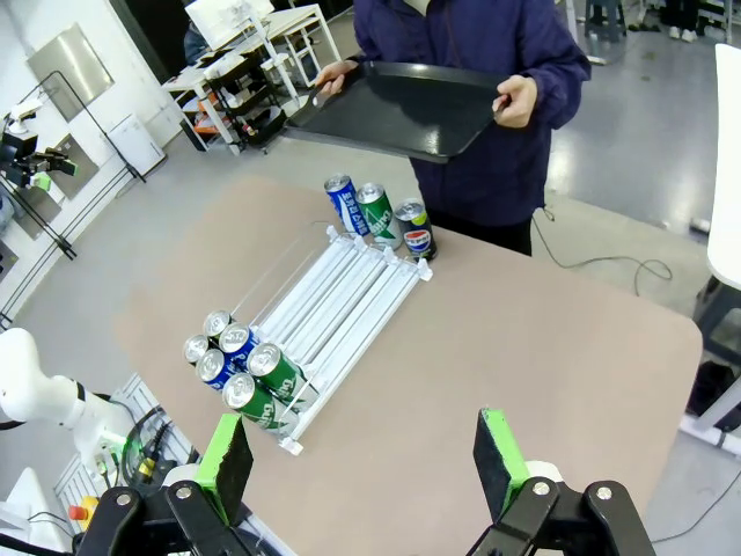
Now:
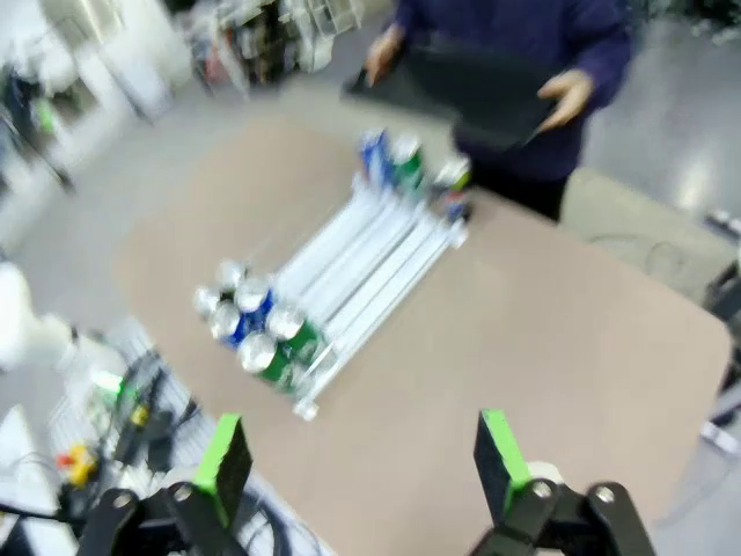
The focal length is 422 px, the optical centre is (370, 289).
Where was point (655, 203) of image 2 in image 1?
[639, 221]
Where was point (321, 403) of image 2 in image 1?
[306, 439]
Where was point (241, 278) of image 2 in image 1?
[226, 326]
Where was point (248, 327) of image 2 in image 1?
[233, 369]
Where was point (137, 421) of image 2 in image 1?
[144, 470]
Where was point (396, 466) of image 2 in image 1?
[378, 490]
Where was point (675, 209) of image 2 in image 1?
[659, 225]
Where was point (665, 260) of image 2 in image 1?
[653, 276]
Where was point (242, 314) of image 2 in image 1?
[227, 357]
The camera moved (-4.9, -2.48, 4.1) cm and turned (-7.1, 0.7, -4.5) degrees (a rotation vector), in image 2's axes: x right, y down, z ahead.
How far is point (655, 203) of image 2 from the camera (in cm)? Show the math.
In image 1: (639, 221)
Lens distortion: too large to triangulate
Depth by eye ≈ 158.7 cm
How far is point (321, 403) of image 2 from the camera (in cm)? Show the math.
In image 1: (306, 439)
Lens distortion: too large to triangulate
Depth by eye ≈ 59.6 cm
